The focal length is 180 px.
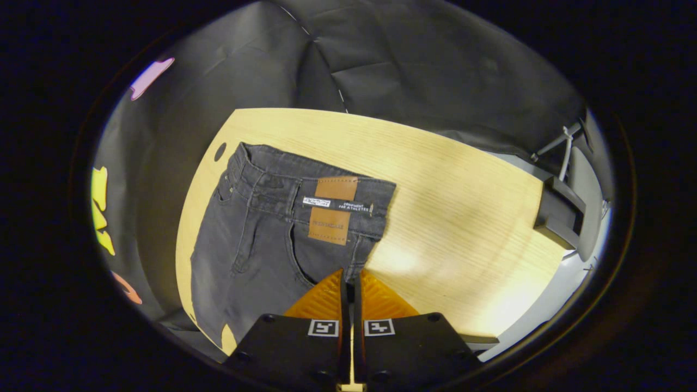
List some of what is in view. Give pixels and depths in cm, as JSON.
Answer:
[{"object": "waistband", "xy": [305, 193], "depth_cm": 18.4}, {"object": "jeans", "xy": [245, 256], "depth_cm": 19.7}]

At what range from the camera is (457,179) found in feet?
0.445

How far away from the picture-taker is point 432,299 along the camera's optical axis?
115mm

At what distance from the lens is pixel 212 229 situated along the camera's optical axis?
25.0 cm

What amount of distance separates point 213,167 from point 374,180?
1.381ft

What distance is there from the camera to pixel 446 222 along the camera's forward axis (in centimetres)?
13.1

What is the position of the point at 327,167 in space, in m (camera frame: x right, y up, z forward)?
(-0.024, 0.040, 0.185)

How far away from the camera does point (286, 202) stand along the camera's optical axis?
19.1 cm

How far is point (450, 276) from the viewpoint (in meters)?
0.116

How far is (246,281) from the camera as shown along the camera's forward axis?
187mm

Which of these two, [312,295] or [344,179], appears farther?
[344,179]

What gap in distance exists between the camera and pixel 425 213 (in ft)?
0.459

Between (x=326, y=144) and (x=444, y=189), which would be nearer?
(x=444, y=189)

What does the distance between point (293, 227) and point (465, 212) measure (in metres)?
0.171

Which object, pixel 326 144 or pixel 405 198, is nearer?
pixel 405 198

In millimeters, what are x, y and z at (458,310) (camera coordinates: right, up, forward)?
(96, -111, 102)

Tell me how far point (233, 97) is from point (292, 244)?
22.67 inches

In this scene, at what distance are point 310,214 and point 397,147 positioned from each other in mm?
119
